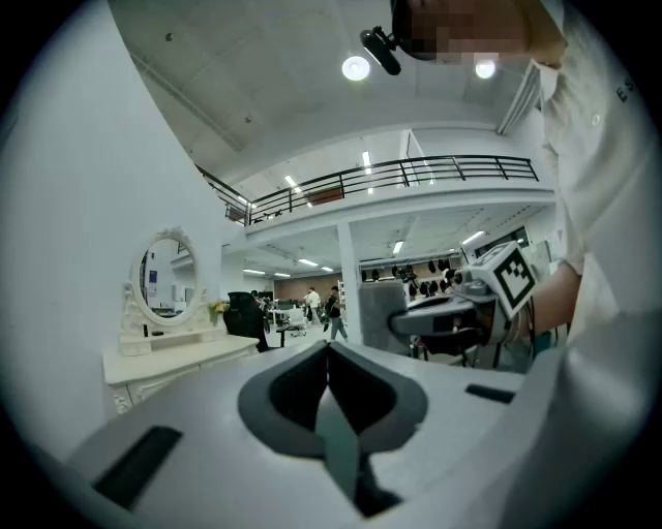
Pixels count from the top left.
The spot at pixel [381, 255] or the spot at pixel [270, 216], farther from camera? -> spot at pixel [381, 255]
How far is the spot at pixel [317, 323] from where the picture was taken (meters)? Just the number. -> 5.86
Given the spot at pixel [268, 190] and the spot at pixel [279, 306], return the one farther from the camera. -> spot at pixel [279, 306]
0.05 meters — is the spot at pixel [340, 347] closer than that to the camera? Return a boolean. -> false
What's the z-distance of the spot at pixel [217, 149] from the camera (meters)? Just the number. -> 3.48
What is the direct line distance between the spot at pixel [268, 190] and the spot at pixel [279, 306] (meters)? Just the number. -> 4.25
